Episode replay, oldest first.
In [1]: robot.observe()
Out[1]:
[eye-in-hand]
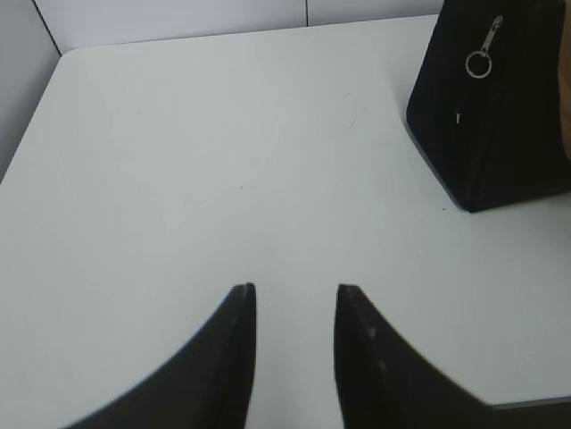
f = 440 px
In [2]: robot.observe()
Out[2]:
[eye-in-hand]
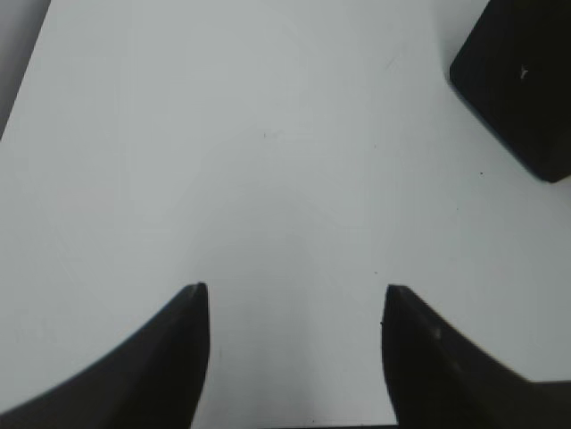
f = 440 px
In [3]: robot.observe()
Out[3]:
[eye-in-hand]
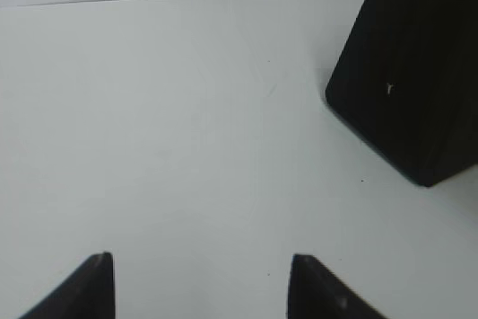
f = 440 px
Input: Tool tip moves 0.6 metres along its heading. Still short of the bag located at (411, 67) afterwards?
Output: no
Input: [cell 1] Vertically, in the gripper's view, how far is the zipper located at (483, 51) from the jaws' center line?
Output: up by 0.06 metres
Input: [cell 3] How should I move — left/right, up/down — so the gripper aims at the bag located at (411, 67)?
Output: right by 0.17 metres and up by 0.03 metres
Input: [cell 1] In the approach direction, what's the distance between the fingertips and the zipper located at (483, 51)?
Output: 0.27 metres
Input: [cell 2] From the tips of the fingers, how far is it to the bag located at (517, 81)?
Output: 0.33 metres
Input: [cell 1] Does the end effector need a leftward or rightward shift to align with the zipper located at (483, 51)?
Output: right
